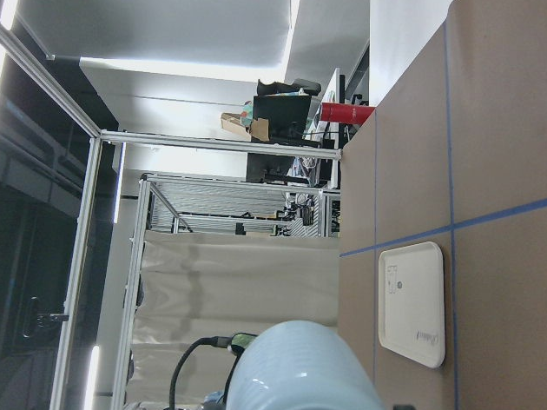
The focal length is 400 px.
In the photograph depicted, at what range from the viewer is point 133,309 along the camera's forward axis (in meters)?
1.951

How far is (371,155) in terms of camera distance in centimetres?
118.2

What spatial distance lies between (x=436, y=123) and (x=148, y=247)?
1.600 metres

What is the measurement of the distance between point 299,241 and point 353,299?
2.728 feet

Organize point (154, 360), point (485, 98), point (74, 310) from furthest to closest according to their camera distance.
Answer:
point (154, 360) > point (74, 310) > point (485, 98)

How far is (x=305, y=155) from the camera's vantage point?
1.534 m

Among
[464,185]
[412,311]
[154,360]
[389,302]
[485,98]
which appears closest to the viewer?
[485,98]

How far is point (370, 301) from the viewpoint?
1.100 metres

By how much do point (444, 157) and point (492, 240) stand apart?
0.209 metres

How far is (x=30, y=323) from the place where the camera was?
129.3cm

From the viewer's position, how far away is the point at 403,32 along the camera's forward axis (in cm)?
127.0

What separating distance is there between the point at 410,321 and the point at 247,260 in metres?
1.268

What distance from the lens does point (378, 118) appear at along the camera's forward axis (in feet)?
3.713

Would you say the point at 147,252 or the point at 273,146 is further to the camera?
the point at 147,252

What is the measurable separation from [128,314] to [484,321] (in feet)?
5.645

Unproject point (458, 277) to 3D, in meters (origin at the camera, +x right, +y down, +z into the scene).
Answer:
(0.306, 0.120, 0.663)

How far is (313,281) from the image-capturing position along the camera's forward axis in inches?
80.29

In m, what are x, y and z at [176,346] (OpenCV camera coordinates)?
(-0.466, 0.679, 1.936)

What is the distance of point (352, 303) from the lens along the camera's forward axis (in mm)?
1262

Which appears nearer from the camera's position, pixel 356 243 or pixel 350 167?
pixel 356 243

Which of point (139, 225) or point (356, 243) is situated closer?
point (356, 243)

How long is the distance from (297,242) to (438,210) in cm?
134.4

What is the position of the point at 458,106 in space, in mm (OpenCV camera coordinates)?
(323, -173, 702)
